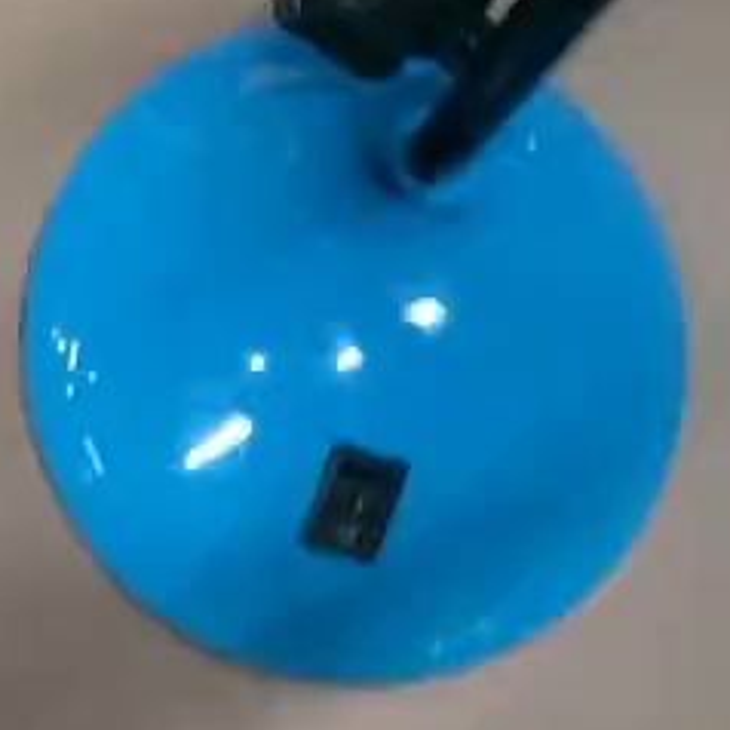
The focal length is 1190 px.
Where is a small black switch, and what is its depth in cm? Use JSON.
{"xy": [354, 504], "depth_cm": 21.5}
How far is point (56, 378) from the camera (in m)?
0.239
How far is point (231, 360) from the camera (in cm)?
24.5
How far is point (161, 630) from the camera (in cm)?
24.5
